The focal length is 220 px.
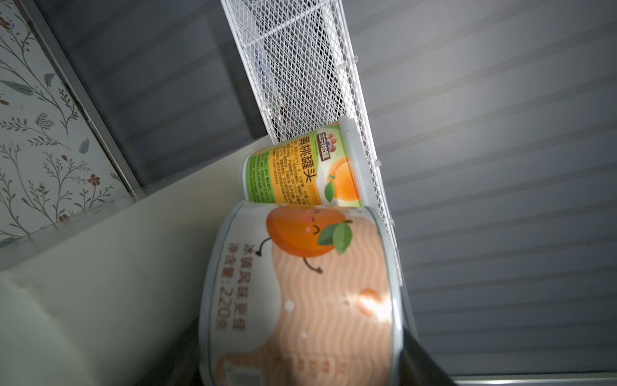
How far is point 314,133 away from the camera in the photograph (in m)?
0.156

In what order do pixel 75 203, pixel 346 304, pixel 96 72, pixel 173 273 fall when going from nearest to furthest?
pixel 346 304, pixel 173 273, pixel 75 203, pixel 96 72

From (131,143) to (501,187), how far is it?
674 mm

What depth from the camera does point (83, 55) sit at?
1.313ft

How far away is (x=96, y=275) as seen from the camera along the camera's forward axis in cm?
6.8

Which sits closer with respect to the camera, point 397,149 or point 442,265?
point 397,149

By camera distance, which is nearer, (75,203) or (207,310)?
(207,310)

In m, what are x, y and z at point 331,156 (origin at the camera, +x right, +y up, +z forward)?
(0.022, 0.019, 0.141)

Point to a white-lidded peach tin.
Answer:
(300,173)

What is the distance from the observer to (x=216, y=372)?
0.219 ft

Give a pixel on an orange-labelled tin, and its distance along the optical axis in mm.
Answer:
(310, 284), 69 mm

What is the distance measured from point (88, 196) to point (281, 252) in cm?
45.2

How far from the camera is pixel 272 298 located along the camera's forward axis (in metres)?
0.069

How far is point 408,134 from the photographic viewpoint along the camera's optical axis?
0.338 meters

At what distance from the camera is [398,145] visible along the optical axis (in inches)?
13.64

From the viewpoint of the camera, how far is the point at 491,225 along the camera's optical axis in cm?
35.9

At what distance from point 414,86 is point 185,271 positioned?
355 millimetres

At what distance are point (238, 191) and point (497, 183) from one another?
39.8 centimetres

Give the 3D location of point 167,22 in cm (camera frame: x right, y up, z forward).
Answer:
(-21.1, 25.2, 35.2)
